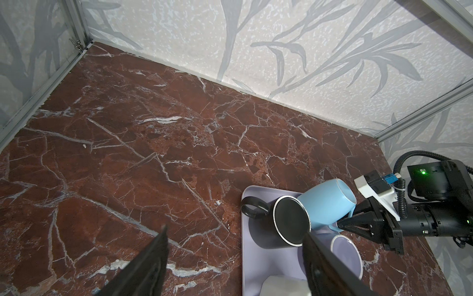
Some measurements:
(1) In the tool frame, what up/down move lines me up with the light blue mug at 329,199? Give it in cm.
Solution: 17.0 cm down
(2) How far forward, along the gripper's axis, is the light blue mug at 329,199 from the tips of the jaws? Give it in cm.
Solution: 21.0 cm
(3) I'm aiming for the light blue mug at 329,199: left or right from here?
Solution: right
